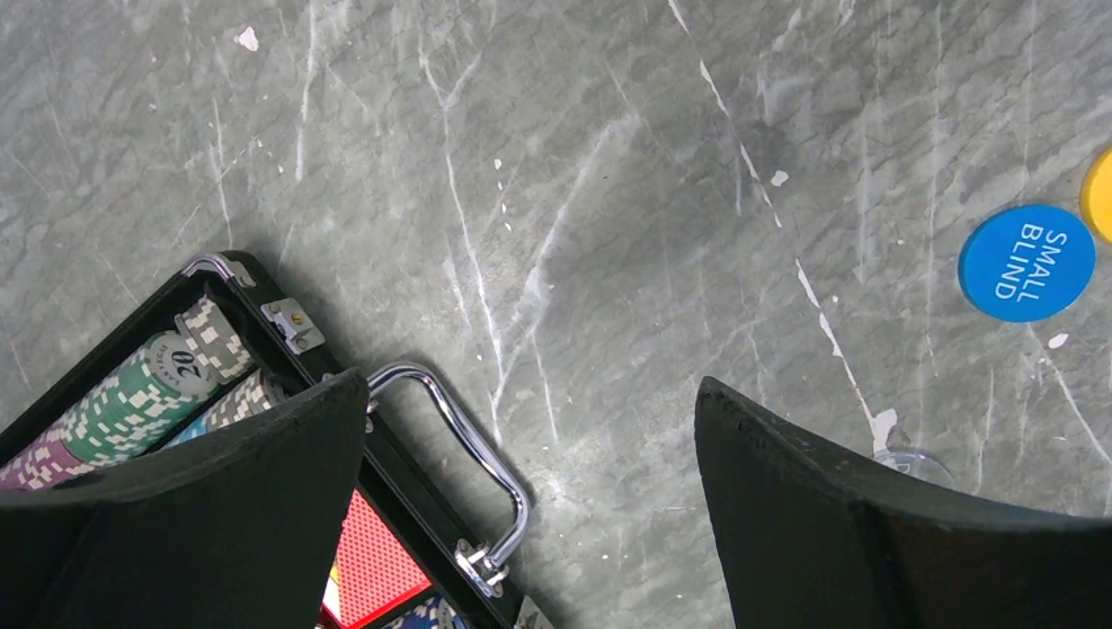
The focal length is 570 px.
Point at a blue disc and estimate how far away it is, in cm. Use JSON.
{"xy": [1027, 262], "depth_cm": 23.9}
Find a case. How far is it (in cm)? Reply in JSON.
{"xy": [407, 493], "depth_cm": 27.2}
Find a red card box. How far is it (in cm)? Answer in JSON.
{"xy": [373, 568], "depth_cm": 28.8}
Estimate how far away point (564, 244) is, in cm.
27.0
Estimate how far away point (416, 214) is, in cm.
27.7
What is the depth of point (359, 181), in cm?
27.7
